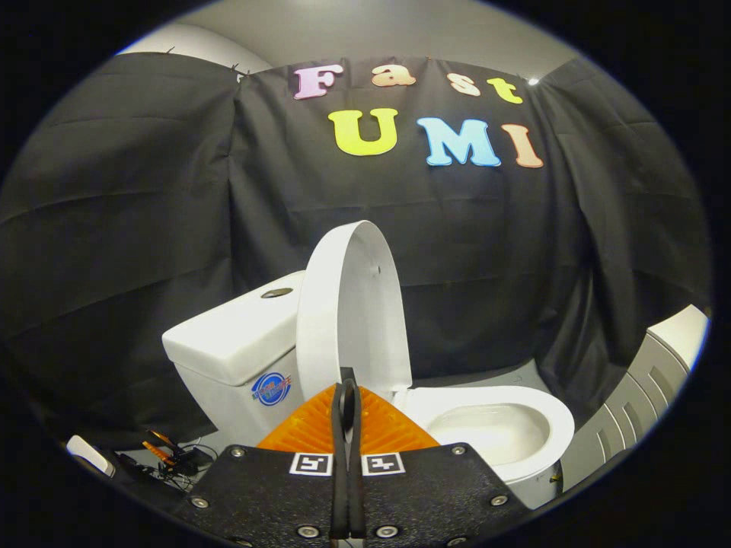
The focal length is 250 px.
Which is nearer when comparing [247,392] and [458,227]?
[247,392]

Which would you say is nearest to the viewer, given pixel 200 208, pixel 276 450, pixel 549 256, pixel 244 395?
pixel 276 450

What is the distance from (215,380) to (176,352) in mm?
66

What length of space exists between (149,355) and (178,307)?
247mm

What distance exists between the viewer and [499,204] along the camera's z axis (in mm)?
976

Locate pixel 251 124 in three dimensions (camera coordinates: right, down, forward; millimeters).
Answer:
(-522, -822, 884)

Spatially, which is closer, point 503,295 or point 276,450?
point 276,450

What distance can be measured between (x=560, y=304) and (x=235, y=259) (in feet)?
5.245

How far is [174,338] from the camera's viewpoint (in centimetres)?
19.9

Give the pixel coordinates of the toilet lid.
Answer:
[349,304]

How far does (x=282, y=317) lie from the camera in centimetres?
26.2

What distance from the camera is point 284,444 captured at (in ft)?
0.241

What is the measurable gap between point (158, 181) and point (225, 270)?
53.5 centimetres

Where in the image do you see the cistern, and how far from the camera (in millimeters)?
(235, 342), 197 millimeters

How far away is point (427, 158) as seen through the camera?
3.141 feet

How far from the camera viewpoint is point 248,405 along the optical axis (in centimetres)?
18.5

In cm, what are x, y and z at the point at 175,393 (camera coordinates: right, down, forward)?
(-72.6, 52.2, 63.9)

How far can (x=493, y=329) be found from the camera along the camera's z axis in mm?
1056

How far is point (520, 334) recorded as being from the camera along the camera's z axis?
41.99 inches
